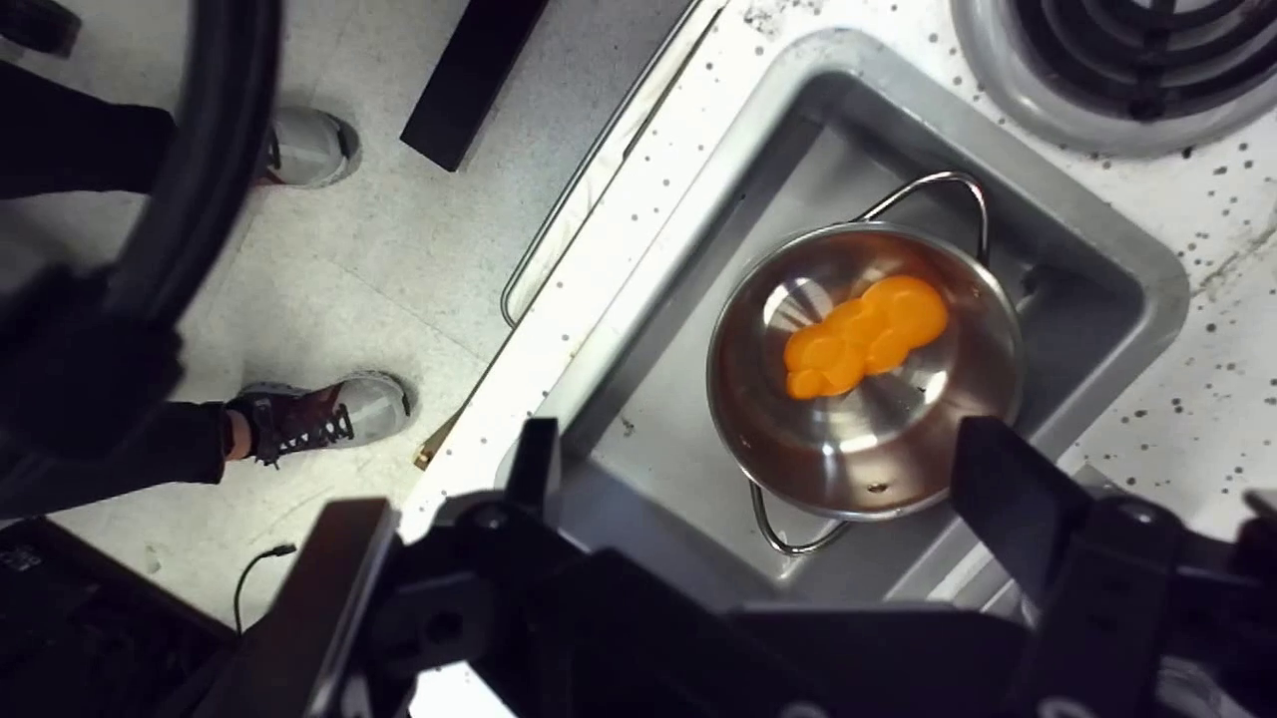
Would you mind estimating how wide the silver pot is? Use a full sentence.
Answer:
Measured across, the silver pot comes to 0.13 metres.
How far is the sink from where the picture was taken? Use a full sentence.
Answer:
The range from the camera to the sink is 0.39 metres.
Depth estimate for the silver pot, please. Use a full sentence.
Answer:
In camera coordinates, the silver pot has a depth of 0.34 metres.
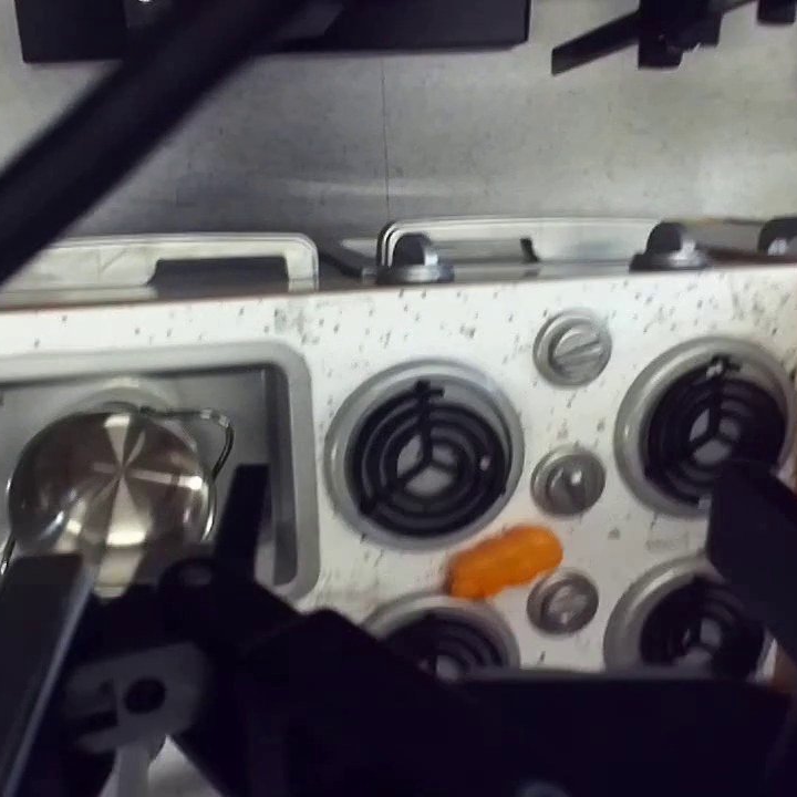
Would you mind estimating how wide one of the round silver-grey knobs is? Use a full sentence.
Answer:
Measured across, one of the round silver-grey knobs comes to 0.05 metres.
How far is the round silver-grey knobs from where the picture was taken? Use a full sentence.
Answer:
The range from the camera to the round silver-grey knobs is 0.58 metres.
Depth estimate for the grey rectangular sink, please. Use a full sentence.
Answer:
In camera coordinates, the grey rectangular sink has a depth of 0.53 metres.
